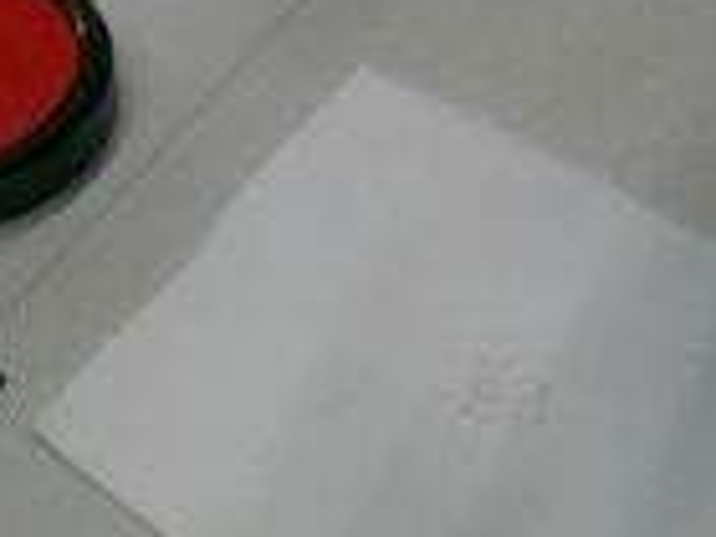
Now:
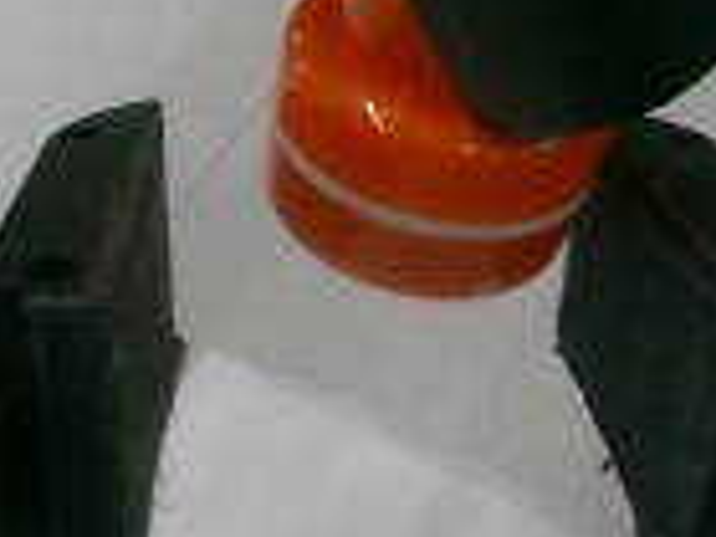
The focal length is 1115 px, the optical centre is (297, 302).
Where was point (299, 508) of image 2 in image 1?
[439, 184]
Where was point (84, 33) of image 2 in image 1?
out of view
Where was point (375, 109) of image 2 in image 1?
moved
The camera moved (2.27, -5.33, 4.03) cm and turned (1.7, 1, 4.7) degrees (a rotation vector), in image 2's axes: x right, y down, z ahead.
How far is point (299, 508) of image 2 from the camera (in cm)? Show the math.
Same point in image 1: (439, 184)
Lens distortion: small
With the camera's turn undone = (439, 184) rotated by (-1.7, -1, -4.7) degrees = (410, 207)
Disparity in y = 207 - 508 = -301 px
Pixels from centre = 207 - 302 = -95 px
Depth = (focal length · move down - pixels from centre · move ahead) / disparity = (1115 · (-5.33) - (-95) · 4.03) / (-301) = (-5942.95 - (-382.85)) / (-301) = -5560.1 / (-301) = 18.5 cm
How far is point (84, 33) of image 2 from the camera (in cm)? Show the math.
Same point in image 1: out of view, so can't triangulate
Depth ≈ 25.4 cm
